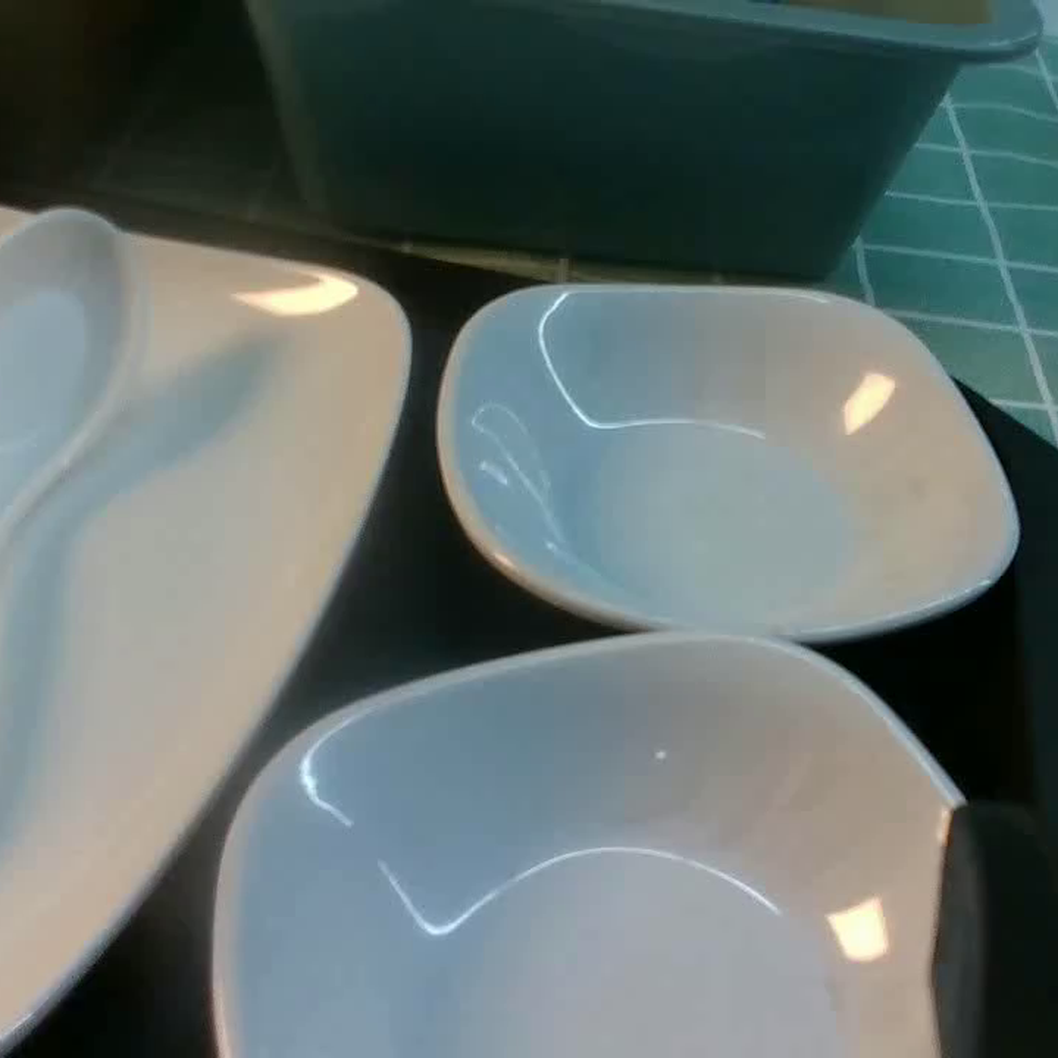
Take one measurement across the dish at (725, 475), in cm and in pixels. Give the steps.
True size ~ 12.2 cm
Opposite edges: (440, 454), (1001, 470)
Size in pixels = sqrt((1001 - 440)**2 + (470 - 454)**2) = 561 px
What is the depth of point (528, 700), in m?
0.24
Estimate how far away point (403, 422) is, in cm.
33.1
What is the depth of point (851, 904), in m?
0.24
